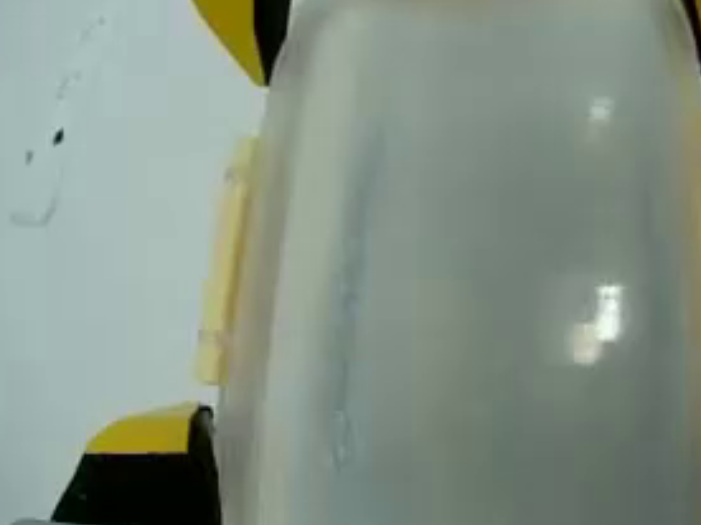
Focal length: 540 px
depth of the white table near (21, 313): 28 centimetres.
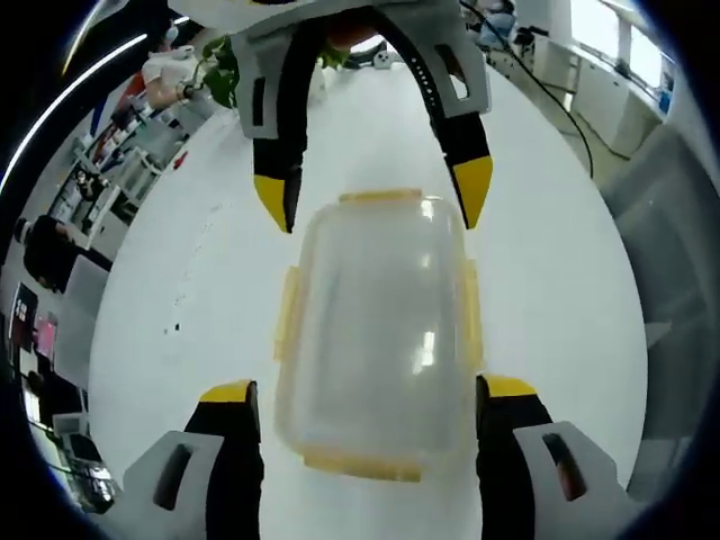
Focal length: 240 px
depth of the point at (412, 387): 17 centimetres.
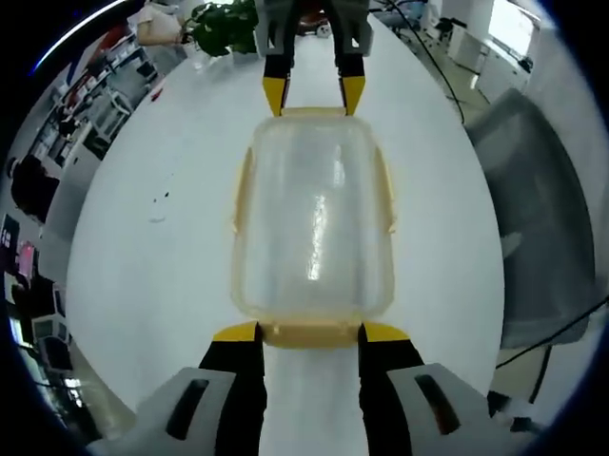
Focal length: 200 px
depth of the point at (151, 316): 24 centimetres.
